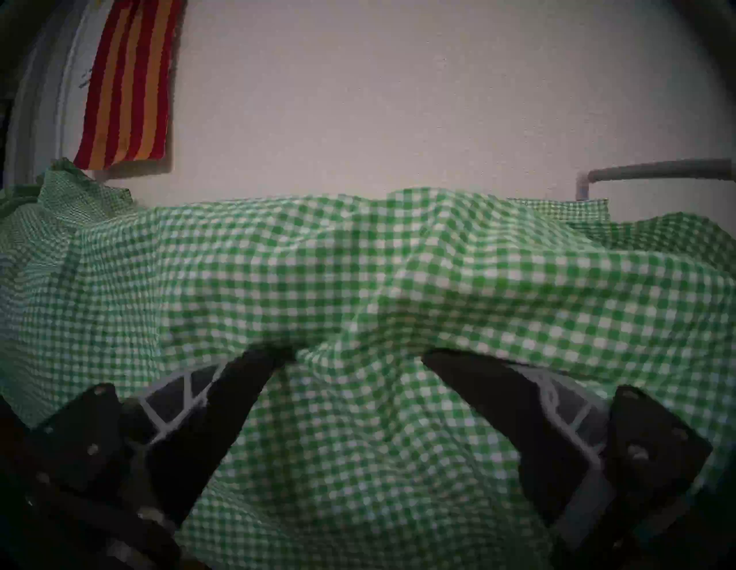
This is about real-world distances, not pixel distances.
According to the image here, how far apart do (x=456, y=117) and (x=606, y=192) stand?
7.80 inches

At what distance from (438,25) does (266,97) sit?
10.72 inches

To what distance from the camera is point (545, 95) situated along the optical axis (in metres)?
0.284

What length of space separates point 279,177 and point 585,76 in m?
0.436

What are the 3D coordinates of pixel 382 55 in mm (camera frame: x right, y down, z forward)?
(25, -298, 337)

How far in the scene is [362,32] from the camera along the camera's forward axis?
1.106ft

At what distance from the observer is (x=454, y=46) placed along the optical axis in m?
0.305

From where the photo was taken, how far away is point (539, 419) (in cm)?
6.5

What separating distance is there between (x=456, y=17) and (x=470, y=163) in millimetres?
190

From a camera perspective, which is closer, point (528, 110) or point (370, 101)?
point (528, 110)

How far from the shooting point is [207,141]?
18.12 inches

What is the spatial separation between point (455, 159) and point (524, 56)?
0.150m

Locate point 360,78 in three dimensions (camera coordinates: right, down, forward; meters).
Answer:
(-0.004, -0.274, 0.355)

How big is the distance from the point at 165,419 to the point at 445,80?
0.414m

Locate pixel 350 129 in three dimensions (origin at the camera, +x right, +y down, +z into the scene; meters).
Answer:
(-0.019, -0.210, 0.380)

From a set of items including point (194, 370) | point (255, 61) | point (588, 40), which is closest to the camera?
point (194, 370)

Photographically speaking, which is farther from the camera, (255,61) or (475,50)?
(255,61)

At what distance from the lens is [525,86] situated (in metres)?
0.290

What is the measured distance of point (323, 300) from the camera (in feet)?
0.353

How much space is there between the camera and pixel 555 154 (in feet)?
0.986

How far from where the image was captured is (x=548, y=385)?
0.073 metres

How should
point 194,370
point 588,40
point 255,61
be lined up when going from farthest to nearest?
point 255,61, point 588,40, point 194,370

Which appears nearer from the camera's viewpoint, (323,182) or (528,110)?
(528,110)
